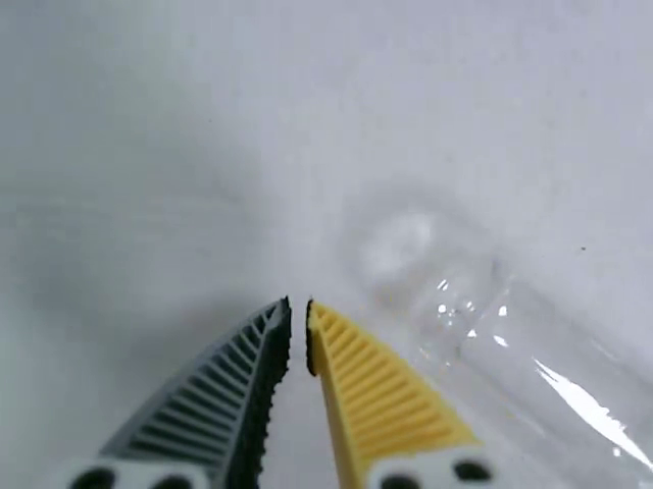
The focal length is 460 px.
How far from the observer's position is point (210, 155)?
14.8 cm

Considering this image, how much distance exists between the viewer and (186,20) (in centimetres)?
14.0

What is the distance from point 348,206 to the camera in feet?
0.475

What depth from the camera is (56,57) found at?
0.489ft

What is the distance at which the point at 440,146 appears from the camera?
0.448 ft

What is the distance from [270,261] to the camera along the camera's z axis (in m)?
0.153

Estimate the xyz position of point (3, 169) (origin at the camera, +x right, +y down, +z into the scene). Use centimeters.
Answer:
(-11.4, -2.7, 16.2)

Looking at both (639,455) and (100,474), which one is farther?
(639,455)

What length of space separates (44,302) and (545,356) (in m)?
0.177

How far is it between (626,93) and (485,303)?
71 mm

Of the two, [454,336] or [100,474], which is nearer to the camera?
[100,474]

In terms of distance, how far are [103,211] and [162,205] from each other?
2.2cm

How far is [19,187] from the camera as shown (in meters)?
0.162

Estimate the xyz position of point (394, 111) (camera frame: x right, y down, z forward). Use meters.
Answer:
(0.019, -0.040, 0.136)

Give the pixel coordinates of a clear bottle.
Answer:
[491, 336]

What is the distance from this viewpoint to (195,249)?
0.156 m

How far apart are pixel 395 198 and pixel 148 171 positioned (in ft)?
0.268
